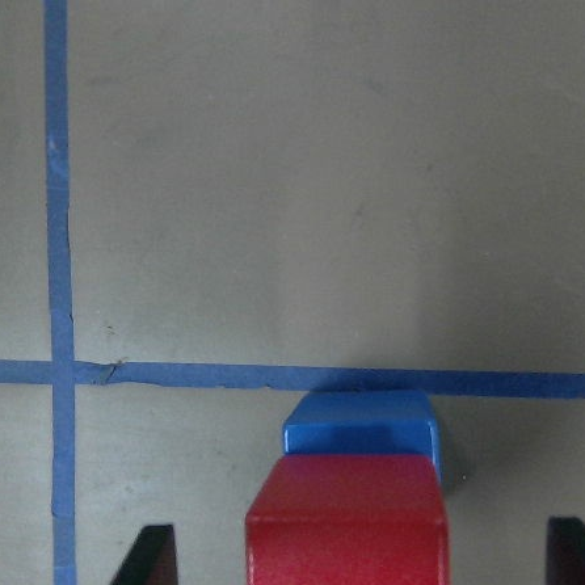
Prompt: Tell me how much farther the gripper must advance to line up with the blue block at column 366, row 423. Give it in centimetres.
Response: 3.7 cm

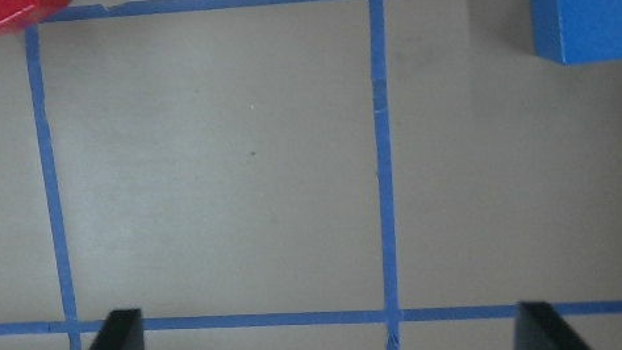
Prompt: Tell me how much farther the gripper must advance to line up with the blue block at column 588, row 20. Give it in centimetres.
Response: 21.5 cm

